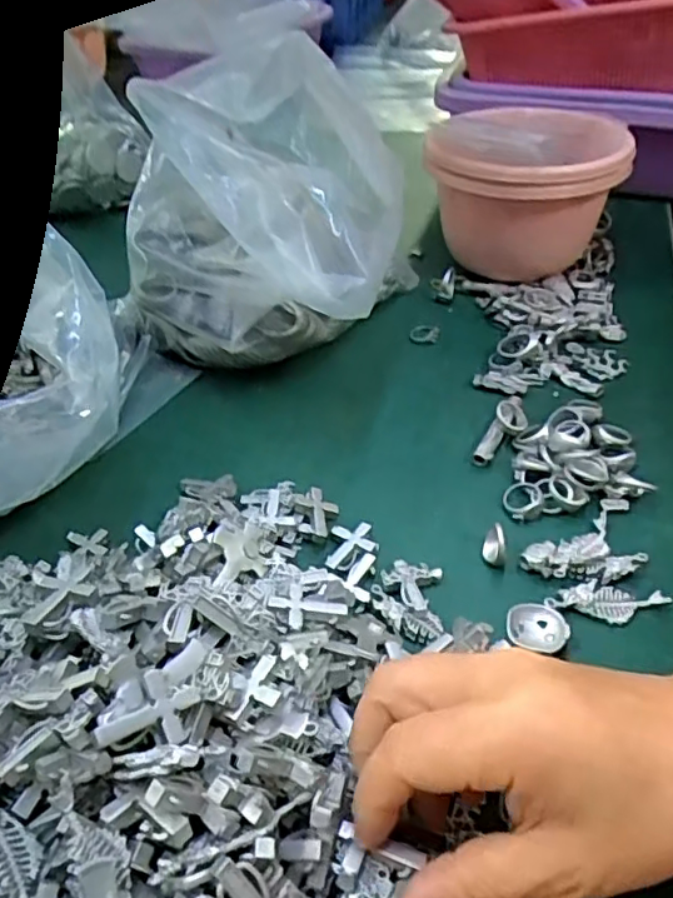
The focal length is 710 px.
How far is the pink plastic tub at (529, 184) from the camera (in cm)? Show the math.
Edges: (424, 158), (635, 158)
Actual size ≈ 16.4 cm
Size in the image = 635 − 424 = 211 px
Distance from the camera = focal length × actual size / size in the image = 710 × 16.4 / 211 = 55.2 cm
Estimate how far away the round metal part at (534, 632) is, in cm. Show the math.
Edges: (505, 629), (570, 629)
Actual size ≈ 3.0 cm
Size in the image = 570 − 505 = 65 px
Distance from the camera = focal length × actual size / size in the image = 710 × 3.0 / 65 = 32.8 cm
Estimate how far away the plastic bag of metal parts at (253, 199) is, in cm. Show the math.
Edges: (272, 38), (270, 364)
Actual size ≈ 21.2 cm
Size in the image = √((272 − 270)² + (364 − 38)²) = 326 px
Distance from the camera = focal length × actual size / size in the image = 710 × 21.2 / 326 = 46.2 cm
